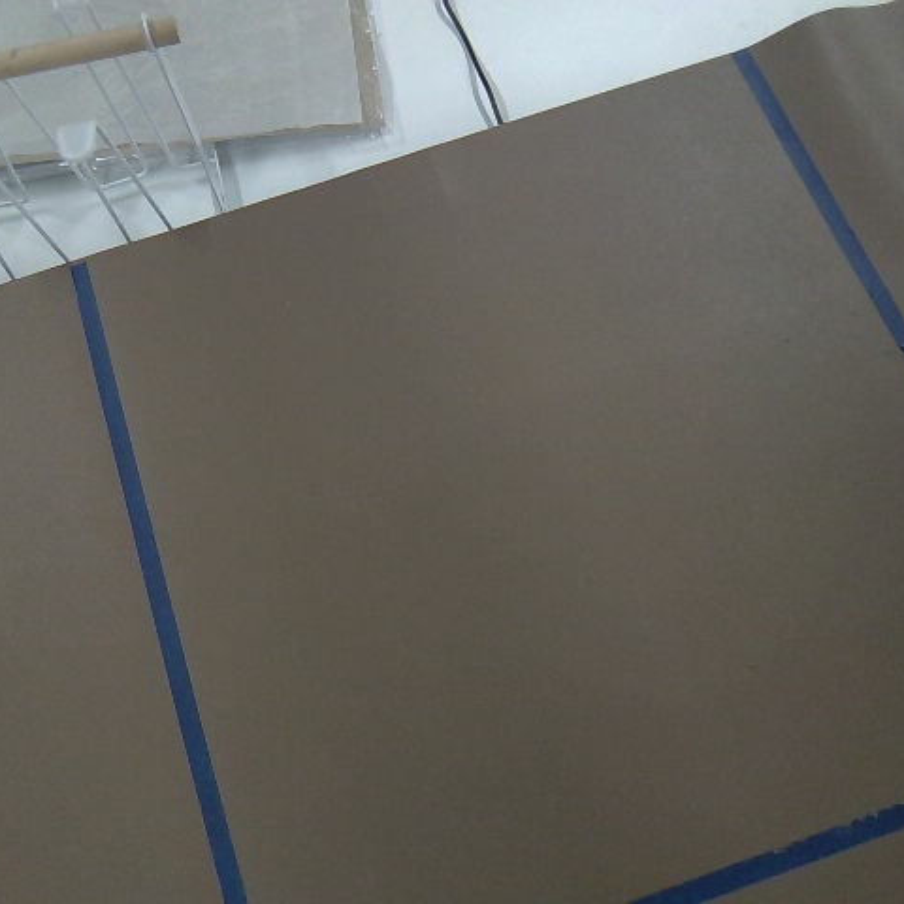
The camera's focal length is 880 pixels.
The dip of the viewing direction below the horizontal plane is 73 deg.
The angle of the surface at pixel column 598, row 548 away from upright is 90 deg.
